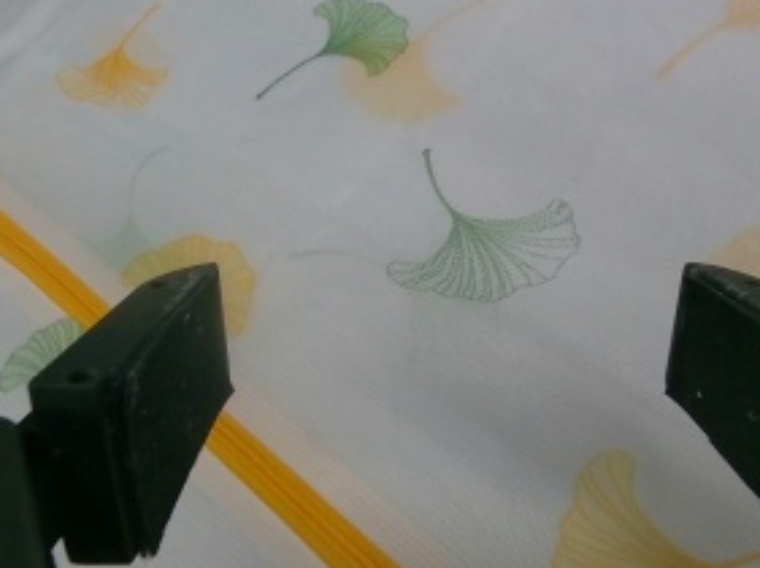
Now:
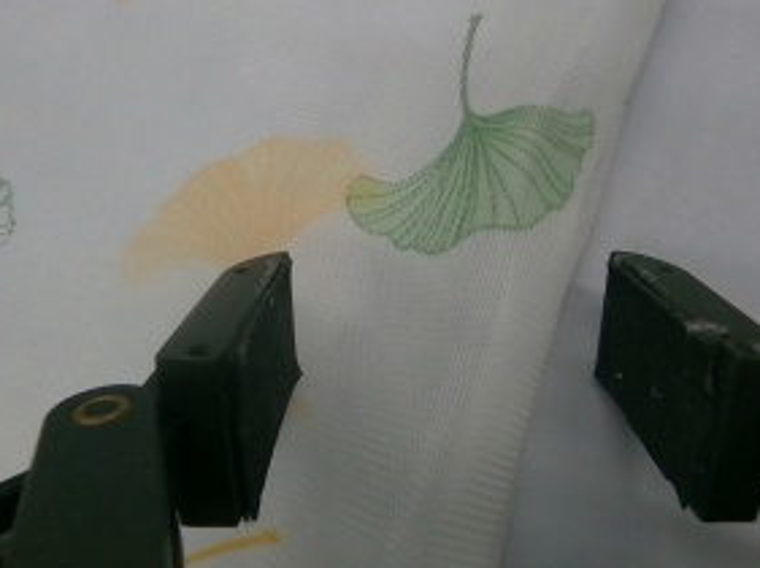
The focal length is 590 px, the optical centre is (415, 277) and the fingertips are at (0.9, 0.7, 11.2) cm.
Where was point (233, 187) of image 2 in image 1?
out of view
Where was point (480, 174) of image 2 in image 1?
out of view
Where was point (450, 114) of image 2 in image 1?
out of view
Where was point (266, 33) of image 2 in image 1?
out of view
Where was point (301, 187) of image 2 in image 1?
out of view
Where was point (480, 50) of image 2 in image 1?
out of view
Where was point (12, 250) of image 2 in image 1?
[584, 259]
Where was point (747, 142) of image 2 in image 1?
out of view
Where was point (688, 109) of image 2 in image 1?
out of view
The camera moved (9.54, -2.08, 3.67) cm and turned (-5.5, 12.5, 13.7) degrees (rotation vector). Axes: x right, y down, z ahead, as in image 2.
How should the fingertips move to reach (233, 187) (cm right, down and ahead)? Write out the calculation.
Match in image 1: out of view, so can't triangulate
Depth ≈ 12.8 cm
Right of the camera = (x - centre x) × depth / focal length = (233 - 415) × 12.8 / 590 = -3.9 cm
Down from the camera = (y - centre y) × depth / focal length = (187 - 277) × 12.8 / 590 = -2.0 cm
From the fingertips = (right, down, depth) - fingertips = (-3.9, -2.0, 12.8) - (0.9, 0.7, 11.2) = (-4.8, -2.7, 1.6) cm
Between the fingers? no
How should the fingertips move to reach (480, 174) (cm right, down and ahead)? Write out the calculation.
Match in image 1: out of view, so can't triangulate
Depth ≈ 12.0 cm
Right of the camera = (x - centre x) × depth / focal length = (480 - 415) × 12.0 / 590 = 1.3 cm
Down from the camera = (y - centre y) × depth / focal length = (174 - 277) × 12.0 / 590 = -2.1 cm
From the fingertips = (right, down, depth) - fingertips = (1.3, -2.1, 12.0) - (0.9, 0.7, 11.2) = (0.4, -2.8, 0.8) cm
Between the fingers? no
